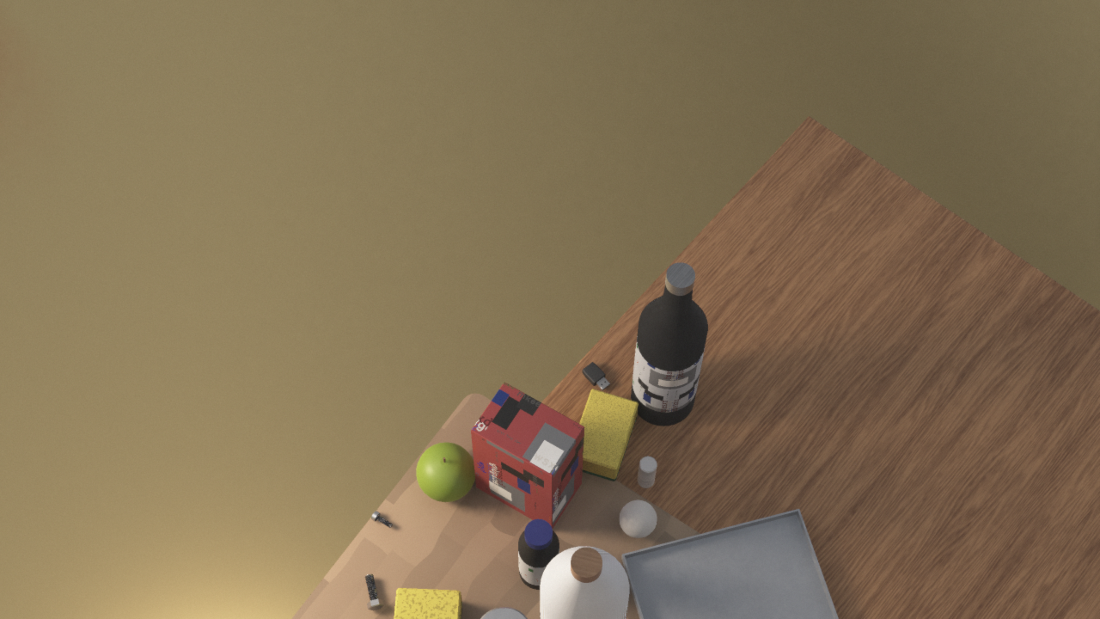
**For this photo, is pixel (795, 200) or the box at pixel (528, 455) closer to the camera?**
the box at pixel (528, 455)

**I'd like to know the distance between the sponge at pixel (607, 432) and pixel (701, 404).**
0.13m

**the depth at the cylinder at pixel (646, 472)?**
1.92m

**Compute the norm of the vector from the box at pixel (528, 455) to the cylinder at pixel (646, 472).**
0.18m

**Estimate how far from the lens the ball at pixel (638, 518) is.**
1.90m

